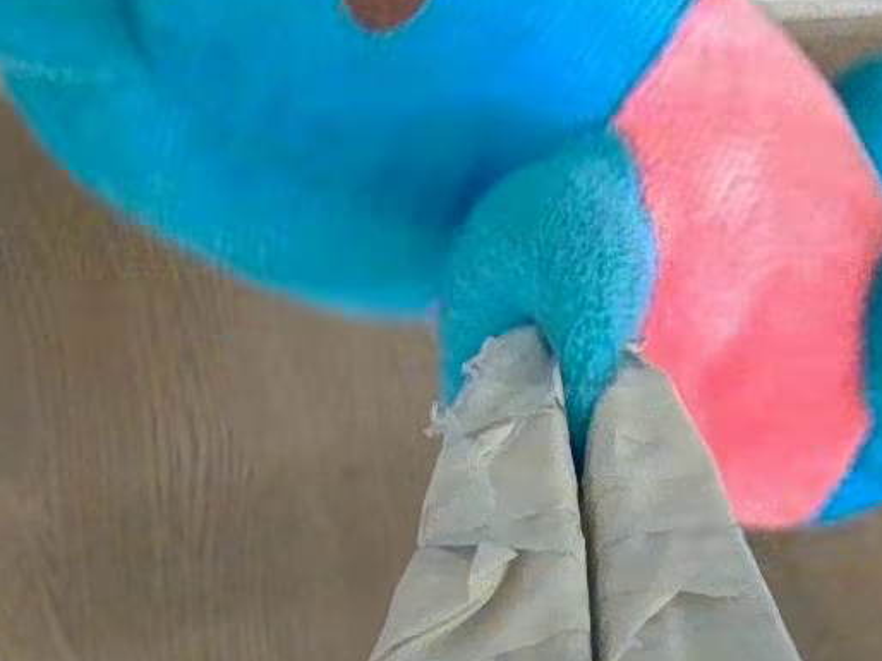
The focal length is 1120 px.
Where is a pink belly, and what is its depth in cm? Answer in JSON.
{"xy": [776, 225], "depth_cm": 15.2}
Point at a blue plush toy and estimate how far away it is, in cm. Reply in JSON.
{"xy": [448, 131], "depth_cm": 14.9}
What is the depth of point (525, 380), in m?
0.13
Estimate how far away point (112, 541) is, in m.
0.69
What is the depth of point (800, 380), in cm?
15.4
